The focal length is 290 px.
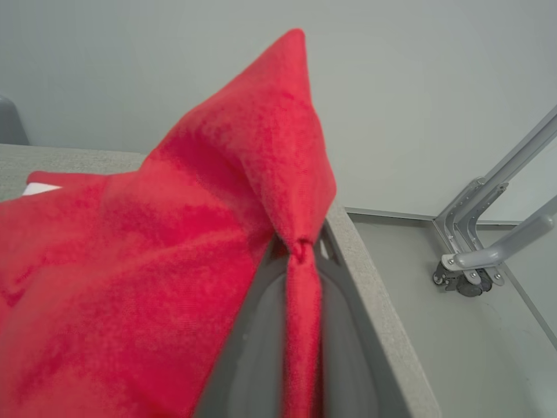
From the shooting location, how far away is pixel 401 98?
1.650 feet

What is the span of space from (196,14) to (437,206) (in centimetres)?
72.3

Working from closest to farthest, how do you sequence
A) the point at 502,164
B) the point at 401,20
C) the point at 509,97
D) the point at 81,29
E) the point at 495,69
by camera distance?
1. the point at 81,29
2. the point at 401,20
3. the point at 495,69
4. the point at 509,97
5. the point at 502,164

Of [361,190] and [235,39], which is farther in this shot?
[361,190]

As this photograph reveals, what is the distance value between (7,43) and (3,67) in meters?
0.04

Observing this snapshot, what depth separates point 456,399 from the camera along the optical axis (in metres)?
0.50

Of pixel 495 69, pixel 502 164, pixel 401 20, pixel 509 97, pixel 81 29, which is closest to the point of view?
pixel 81 29

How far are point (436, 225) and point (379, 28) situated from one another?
0.51 meters

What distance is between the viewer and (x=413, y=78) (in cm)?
47.6

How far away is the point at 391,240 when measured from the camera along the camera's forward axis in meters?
0.67

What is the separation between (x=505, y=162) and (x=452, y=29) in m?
0.35

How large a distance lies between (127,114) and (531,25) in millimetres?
680

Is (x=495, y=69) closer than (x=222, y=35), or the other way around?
(x=222, y=35)

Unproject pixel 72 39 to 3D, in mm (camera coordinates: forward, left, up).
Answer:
(379, 269, 221)

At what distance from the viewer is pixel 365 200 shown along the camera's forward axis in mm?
721

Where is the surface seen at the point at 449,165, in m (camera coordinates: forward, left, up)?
(0.651, -0.415, 0.107)

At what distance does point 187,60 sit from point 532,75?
2.030 feet

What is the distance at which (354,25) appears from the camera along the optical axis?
0.41 m

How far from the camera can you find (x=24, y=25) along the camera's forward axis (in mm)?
358

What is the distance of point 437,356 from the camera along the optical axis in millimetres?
543

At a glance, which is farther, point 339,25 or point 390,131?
point 390,131

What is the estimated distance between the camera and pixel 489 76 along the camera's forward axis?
1.563ft

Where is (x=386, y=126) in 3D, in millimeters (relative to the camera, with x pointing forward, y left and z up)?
(547, -214, 165)
